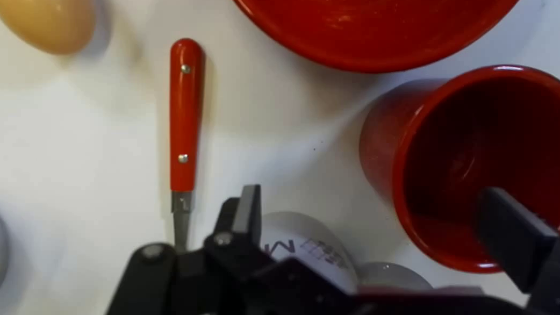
Depth check: which is nearer the camera, the red-handled fork @ x=184, y=117 or the egg @ x=38, y=5? Reply in plain English. Answer: The nearer one is the egg.
What's the depth to the spot at pixel x=439, y=195? Reply in plain English. Answer: 244 mm, roughly.
camera to the spot at pixel x=181, y=61 distance pls
Reply in plain English. Answer: Roughly 223 mm from the viewpoint.
Can you tell if the spot at pixel x=521, y=118 is closer to the camera than the spot at pixel x=302, y=82? Answer: Yes
Measure the straight-line distance from the red-handled fork @ x=184, y=117 to the spot at pixel x=181, y=61. Reply in plain English. Answer: Best guess: 32 mm.
